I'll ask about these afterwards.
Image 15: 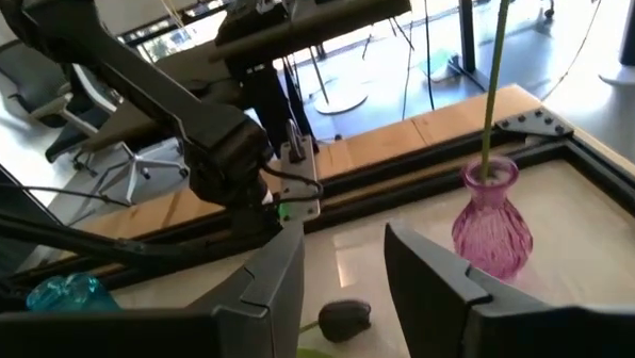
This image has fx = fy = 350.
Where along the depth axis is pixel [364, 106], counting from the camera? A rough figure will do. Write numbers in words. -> two hundred thirty-five centimetres
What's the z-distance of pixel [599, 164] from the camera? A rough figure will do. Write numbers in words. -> thirty-four centimetres
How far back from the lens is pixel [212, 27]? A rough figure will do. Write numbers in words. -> two hundred fifty-seven centimetres
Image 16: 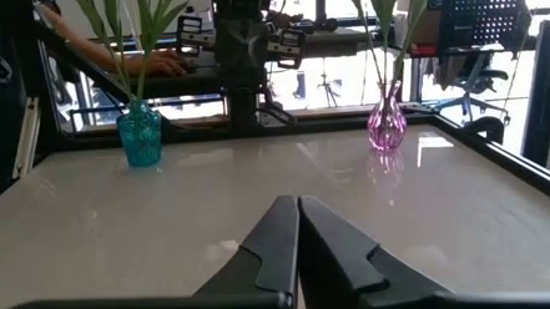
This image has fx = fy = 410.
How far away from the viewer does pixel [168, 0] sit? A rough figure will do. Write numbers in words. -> fifty-three centimetres
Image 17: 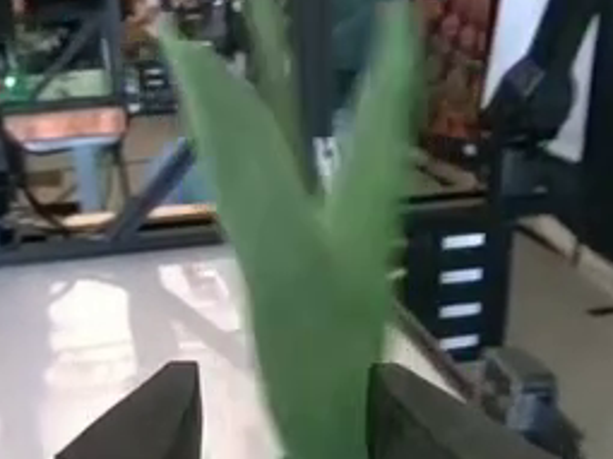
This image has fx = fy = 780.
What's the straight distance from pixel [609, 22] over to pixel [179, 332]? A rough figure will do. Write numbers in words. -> two hundred twenty-seven centimetres
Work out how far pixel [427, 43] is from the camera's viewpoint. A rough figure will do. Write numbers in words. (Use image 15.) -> two hundred sixty-one centimetres
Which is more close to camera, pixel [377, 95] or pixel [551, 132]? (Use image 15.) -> pixel [551, 132]
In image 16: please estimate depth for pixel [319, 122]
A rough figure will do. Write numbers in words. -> seventy-eight centimetres
